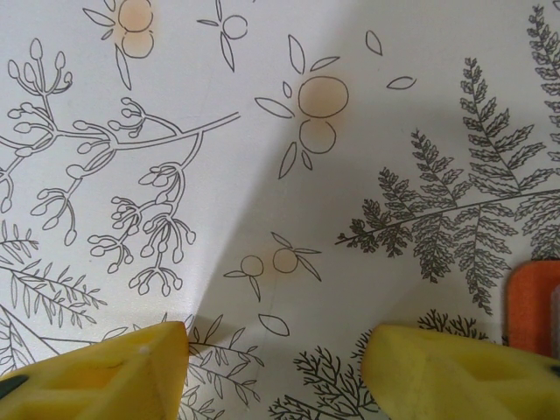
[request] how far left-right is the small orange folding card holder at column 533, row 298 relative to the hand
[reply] 5.8 centimetres to the right
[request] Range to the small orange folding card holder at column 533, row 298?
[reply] 8.0 centimetres
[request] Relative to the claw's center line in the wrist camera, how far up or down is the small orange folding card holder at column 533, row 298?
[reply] 1.8 centimetres up
